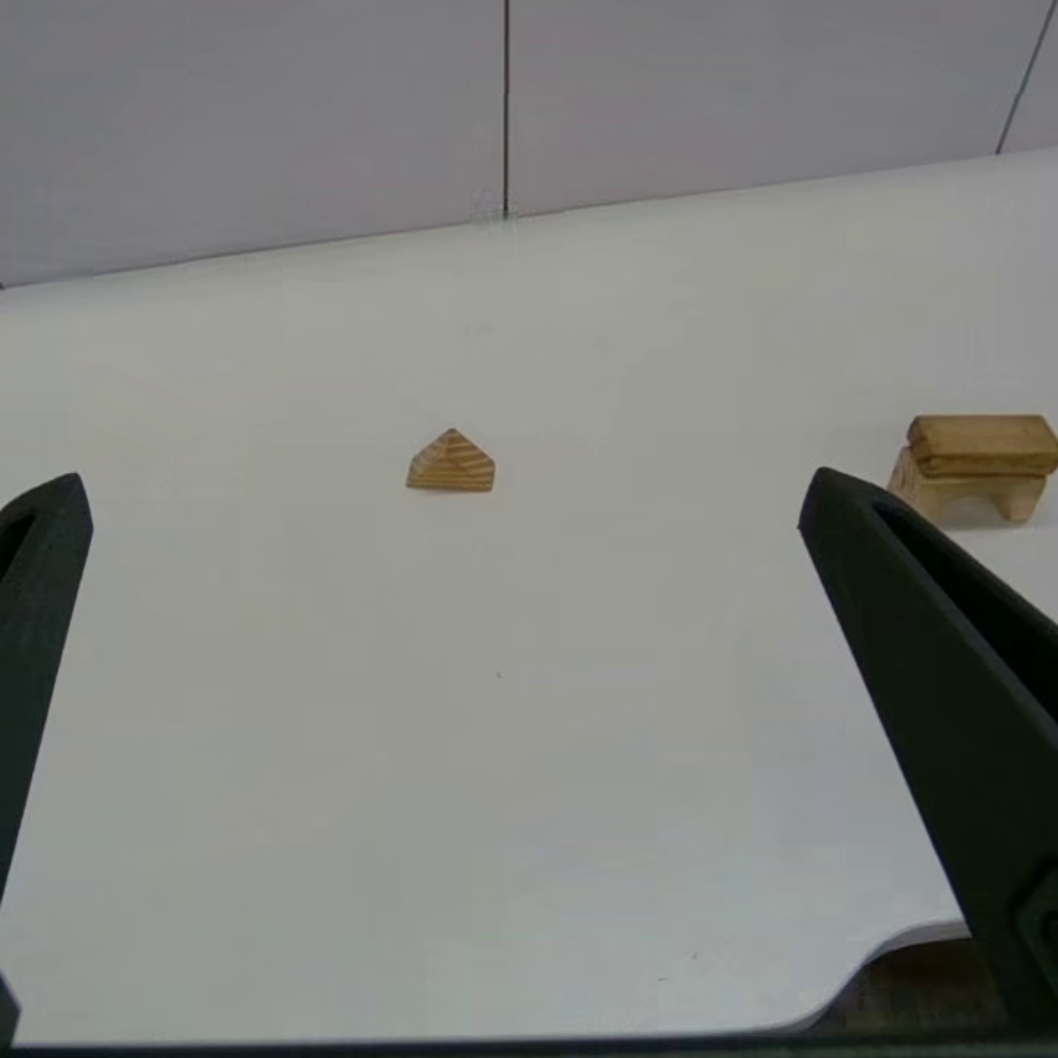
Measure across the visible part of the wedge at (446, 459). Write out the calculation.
Actual span ≈ 4.5 cm
Opposite edges: (413, 458), (493, 462)
Span in pixels = √((493 - 413)² + (462 - 458)²) = 80 px
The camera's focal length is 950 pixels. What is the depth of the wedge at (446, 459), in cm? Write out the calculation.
Distance = focal length × actual span / span in pixels = 950 × 4.5 / 80 = 53.4 cm
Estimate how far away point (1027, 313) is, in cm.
59.8
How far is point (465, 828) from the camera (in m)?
0.388
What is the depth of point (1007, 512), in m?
0.473
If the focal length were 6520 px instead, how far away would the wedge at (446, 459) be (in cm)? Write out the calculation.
Distance = focal length × actual span / span in pixels = 6520 × 4.5 / 80 = 366.8 cm
